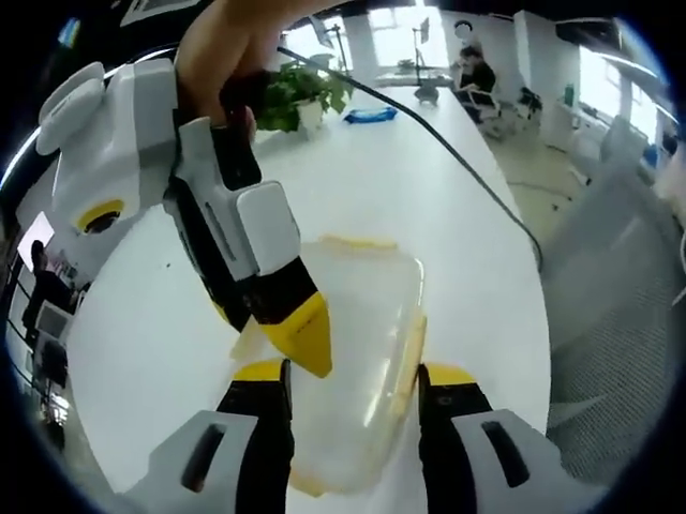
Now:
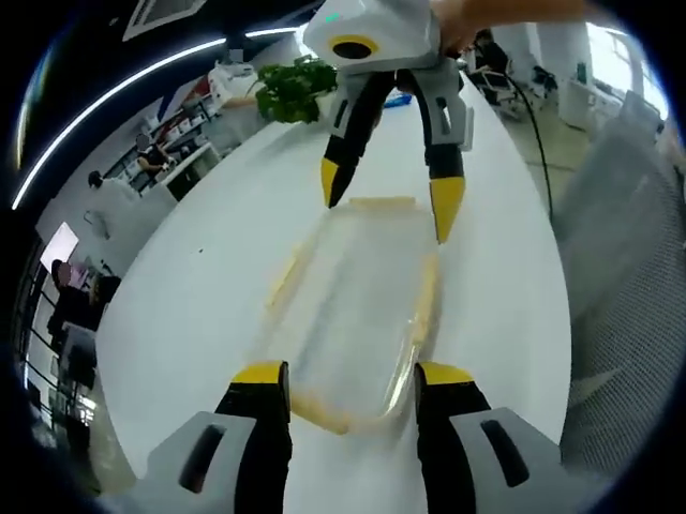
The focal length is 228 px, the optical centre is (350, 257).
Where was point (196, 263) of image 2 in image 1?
[164, 279]
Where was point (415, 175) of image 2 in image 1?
[396, 202]
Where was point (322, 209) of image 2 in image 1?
hidden
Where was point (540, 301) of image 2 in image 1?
[523, 342]
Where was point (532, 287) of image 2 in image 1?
[515, 328]
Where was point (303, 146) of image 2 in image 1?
[282, 156]
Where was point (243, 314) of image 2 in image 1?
[211, 344]
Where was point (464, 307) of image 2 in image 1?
[444, 351]
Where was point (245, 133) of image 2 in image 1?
hidden
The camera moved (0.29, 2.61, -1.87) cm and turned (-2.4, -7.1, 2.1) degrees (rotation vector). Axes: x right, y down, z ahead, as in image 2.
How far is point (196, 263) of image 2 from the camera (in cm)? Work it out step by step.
Same point in image 1: (164, 279)
Lens distortion: too large to triangulate
Depth ~ 37.9 cm
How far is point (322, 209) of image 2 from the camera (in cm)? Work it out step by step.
Same point in image 1: hidden, so can't triangulate
Depth ~ 34.7 cm
